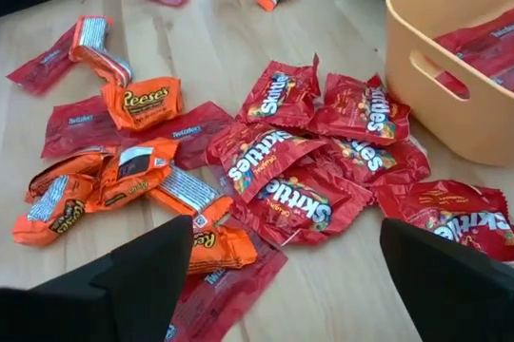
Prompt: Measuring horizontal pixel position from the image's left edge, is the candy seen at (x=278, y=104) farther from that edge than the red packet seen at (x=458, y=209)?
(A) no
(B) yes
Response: (A)

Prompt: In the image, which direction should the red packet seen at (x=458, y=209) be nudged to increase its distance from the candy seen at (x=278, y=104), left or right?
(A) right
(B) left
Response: (A)

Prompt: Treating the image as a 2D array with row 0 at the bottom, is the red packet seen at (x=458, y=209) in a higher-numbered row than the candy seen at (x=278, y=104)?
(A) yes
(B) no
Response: (B)

